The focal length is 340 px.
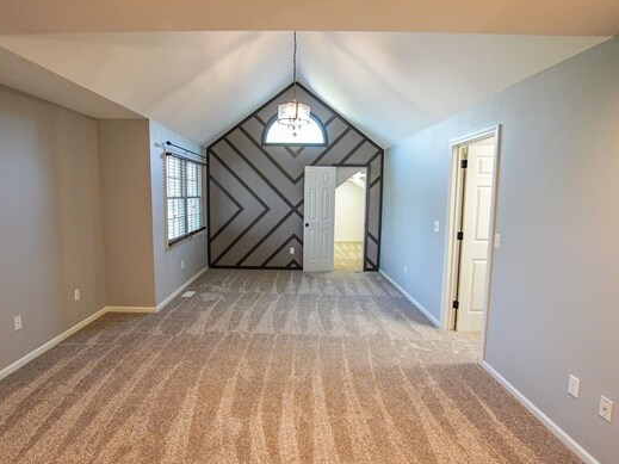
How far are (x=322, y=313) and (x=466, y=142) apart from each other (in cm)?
242

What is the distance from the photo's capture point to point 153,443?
1.92 meters

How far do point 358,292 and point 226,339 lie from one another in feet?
7.60

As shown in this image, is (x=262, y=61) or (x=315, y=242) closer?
(x=262, y=61)

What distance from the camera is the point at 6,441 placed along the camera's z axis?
1878 mm

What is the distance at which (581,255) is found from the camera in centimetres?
198

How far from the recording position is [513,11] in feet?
5.22

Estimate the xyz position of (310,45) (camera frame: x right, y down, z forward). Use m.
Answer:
(0.01, -2.18, 4.03)

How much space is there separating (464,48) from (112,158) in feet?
11.9

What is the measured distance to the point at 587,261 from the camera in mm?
1937

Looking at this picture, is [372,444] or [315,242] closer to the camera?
[372,444]

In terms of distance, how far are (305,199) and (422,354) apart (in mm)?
3827

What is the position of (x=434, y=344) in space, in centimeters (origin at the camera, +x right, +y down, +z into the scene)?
(120, 109, 338)

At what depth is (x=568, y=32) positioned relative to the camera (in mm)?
1790

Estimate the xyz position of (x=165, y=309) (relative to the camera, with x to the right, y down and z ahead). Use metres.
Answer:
(-1.77, 0.95, 4.13)

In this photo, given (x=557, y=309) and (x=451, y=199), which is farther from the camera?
(x=451, y=199)

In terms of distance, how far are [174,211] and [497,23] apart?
166 inches

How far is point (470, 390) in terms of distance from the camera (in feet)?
8.49

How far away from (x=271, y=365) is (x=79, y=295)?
2.26 m

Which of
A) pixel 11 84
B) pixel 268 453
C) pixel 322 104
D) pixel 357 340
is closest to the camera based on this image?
pixel 268 453

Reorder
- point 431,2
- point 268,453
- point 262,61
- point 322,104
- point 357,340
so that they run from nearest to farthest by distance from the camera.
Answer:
1. point 431,2
2. point 268,453
3. point 357,340
4. point 262,61
5. point 322,104

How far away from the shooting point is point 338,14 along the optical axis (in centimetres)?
165

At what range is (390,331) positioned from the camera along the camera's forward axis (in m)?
3.67
